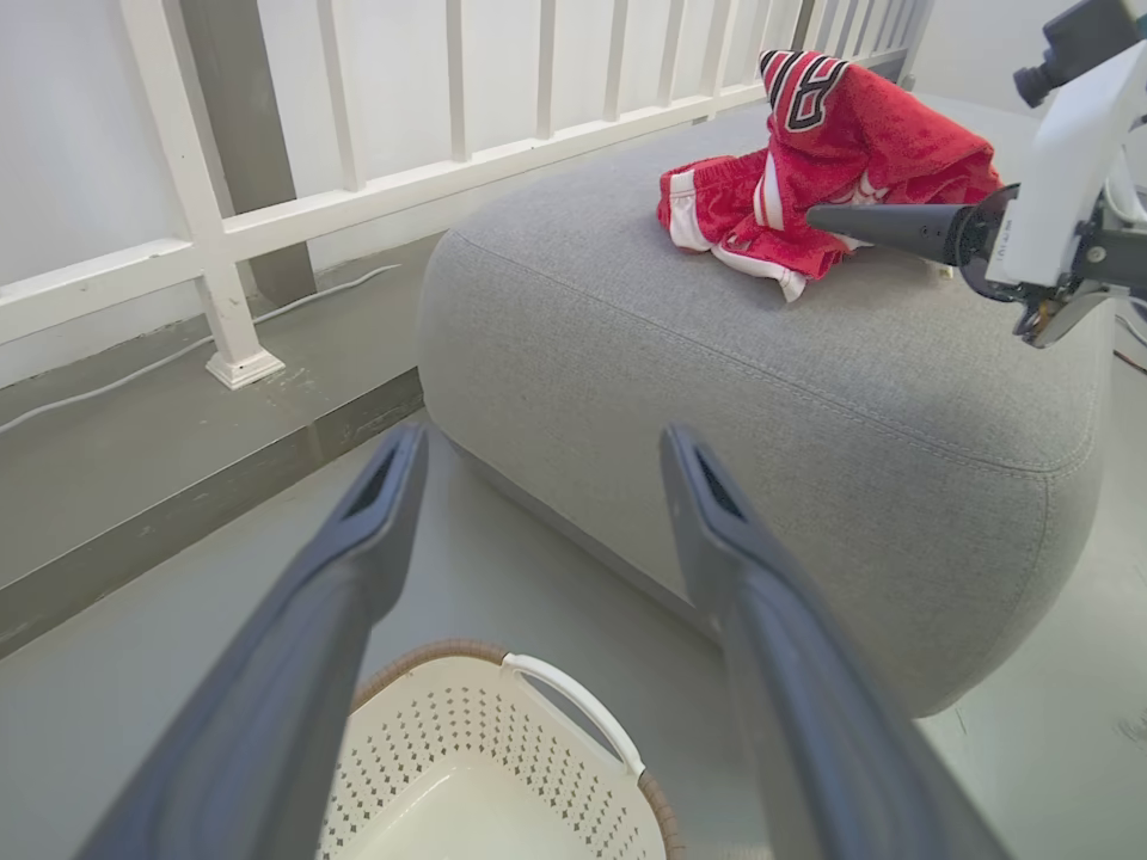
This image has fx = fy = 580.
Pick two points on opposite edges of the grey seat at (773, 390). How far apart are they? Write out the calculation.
Real size ≈ 48.3 cm
Edges: (476, 215), (1072, 566)
Apparent size = √((1072 - 476)² + (566 - 215)²) = 692 px
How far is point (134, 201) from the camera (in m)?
0.747
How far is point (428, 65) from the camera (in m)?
0.940
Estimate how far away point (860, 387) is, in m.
0.344
